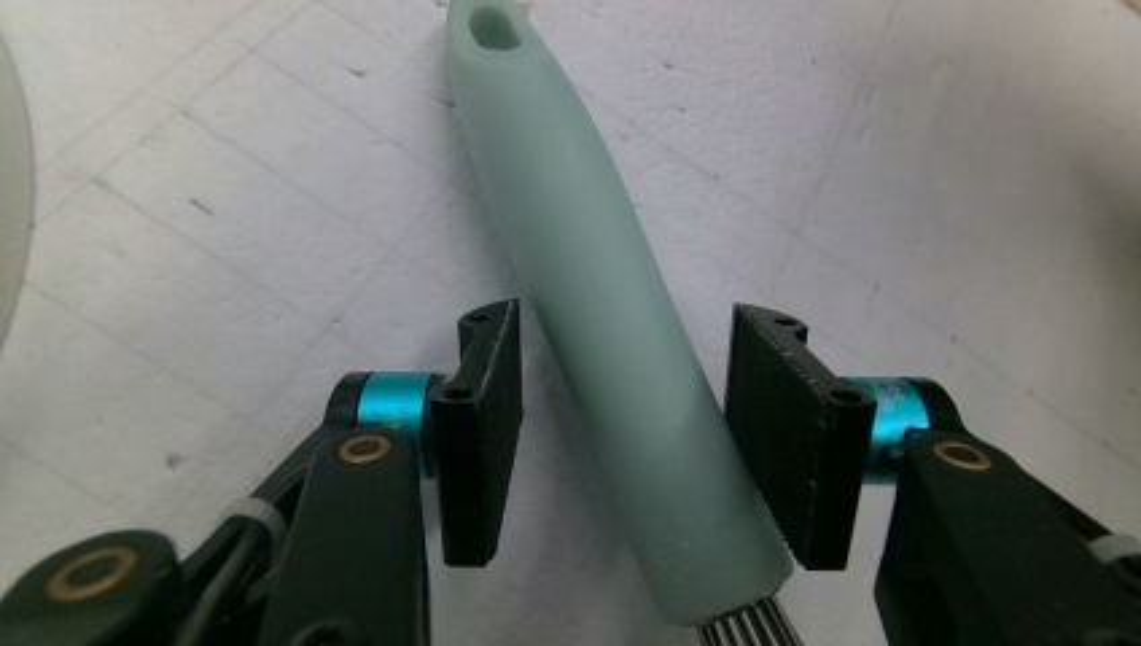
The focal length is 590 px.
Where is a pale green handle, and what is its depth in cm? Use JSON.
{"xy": [711, 553], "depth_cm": 7.5}
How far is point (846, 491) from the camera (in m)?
0.067
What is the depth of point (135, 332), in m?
0.096
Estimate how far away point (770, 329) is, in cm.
8.4
